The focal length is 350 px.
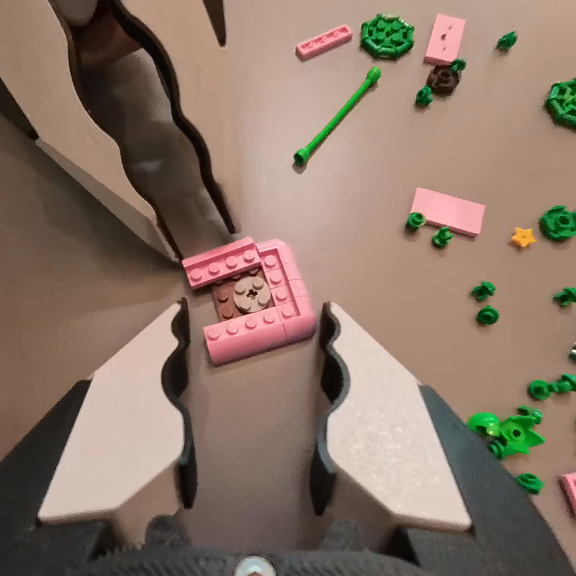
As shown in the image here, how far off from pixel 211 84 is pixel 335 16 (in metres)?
0.134

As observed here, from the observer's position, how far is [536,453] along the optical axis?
141 millimetres

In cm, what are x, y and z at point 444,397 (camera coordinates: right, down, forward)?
(6.4, 4.6, 14.7)

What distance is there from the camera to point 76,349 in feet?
0.468

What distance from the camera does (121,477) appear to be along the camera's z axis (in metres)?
0.061

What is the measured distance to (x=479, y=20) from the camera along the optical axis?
9.16 inches

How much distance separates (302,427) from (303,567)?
93 millimetres

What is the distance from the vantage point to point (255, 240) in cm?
16.9

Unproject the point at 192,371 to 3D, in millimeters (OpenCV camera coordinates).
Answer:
(-41, 36, 143)

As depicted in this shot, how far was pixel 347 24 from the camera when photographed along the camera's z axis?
0.226m

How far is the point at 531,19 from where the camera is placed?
9.24 inches

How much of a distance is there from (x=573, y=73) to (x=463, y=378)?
7.19 inches

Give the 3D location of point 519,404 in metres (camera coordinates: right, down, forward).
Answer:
(0.094, 0.049, 0.148)

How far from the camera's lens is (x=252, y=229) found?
17.2cm

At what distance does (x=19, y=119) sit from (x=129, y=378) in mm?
96

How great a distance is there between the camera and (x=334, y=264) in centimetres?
16.7
